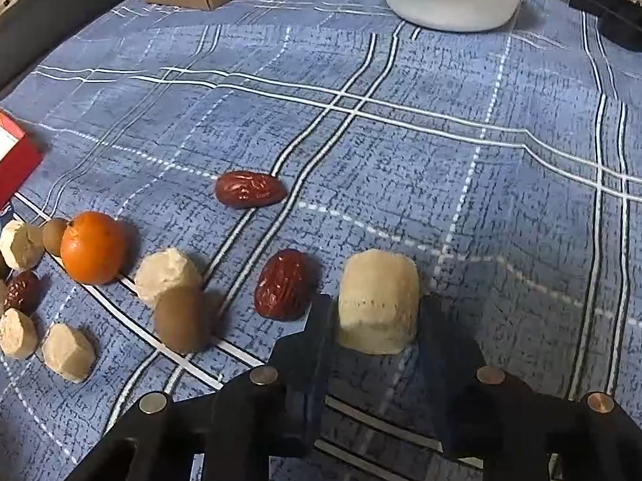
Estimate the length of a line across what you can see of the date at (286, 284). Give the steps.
Physical size ~ 2.7 cm
Edge pixels: (268, 318), (304, 252)
Size in pixels = sqrt((304 - 268)**2 + (318 - 252)**2) = 75 px
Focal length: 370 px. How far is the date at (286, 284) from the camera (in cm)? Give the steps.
Distance from the camera = focal length * physical size / size in pixels = 370 * 2.7 / 75 = 13.3 cm
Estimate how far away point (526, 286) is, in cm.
13.5
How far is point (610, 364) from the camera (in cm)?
11.2
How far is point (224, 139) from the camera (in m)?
0.19
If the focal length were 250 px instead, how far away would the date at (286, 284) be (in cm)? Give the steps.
Distance from the camera = focal length * physical size / size in pixels = 250 * 2.7 / 75 = 9.0 cm
